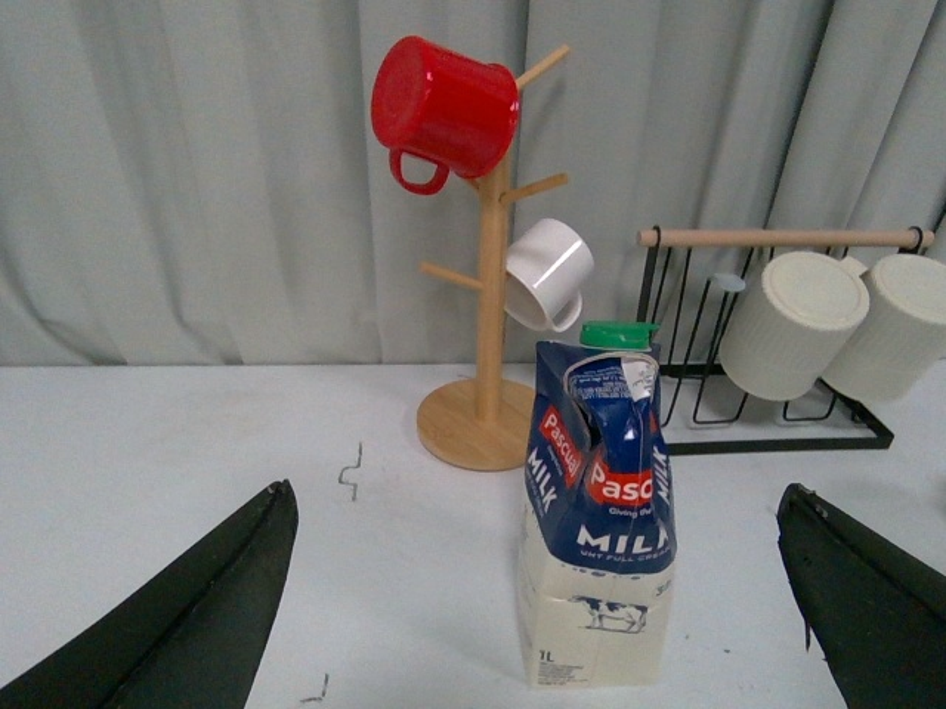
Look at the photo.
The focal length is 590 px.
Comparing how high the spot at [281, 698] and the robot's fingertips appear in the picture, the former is lower.
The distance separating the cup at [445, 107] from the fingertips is 29.2 centimeters.
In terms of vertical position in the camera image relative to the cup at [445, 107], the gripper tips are further down.
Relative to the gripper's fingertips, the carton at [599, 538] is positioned 4.4 centimeters right, 11.8 centimeters down and 10.0 centimeters forward.
